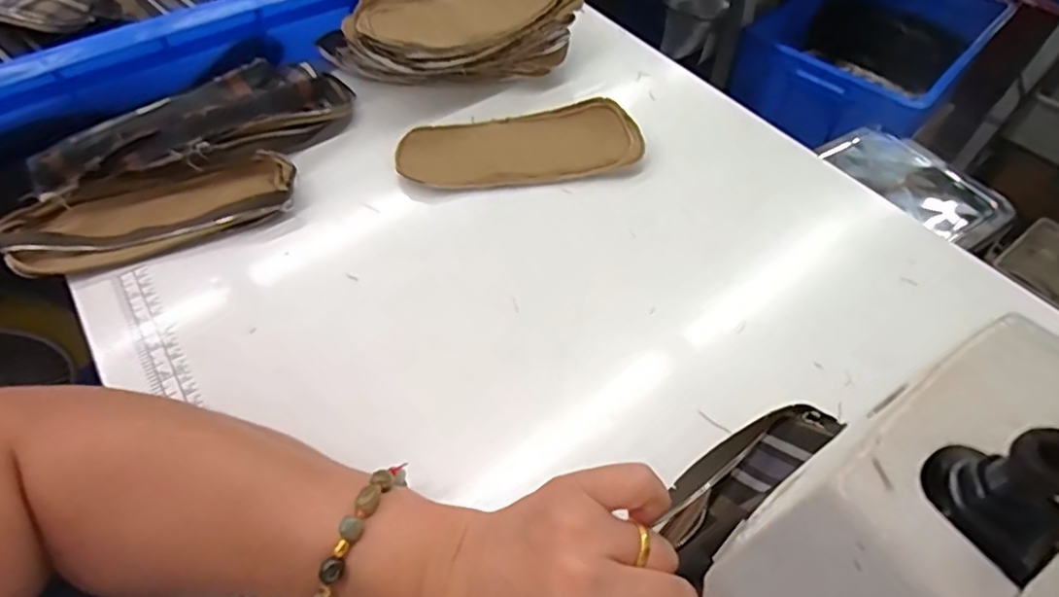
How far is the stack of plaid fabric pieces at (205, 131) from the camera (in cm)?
46.7
